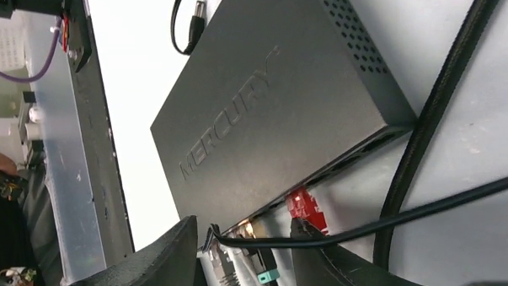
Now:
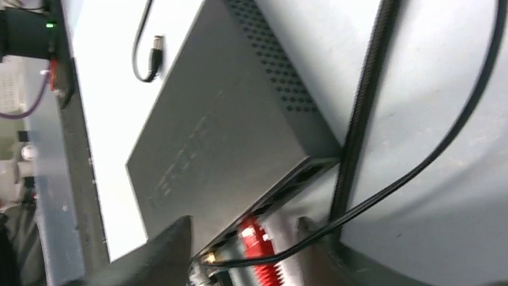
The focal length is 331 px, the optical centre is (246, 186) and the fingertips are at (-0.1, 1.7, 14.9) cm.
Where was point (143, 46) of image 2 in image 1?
[182, 11]
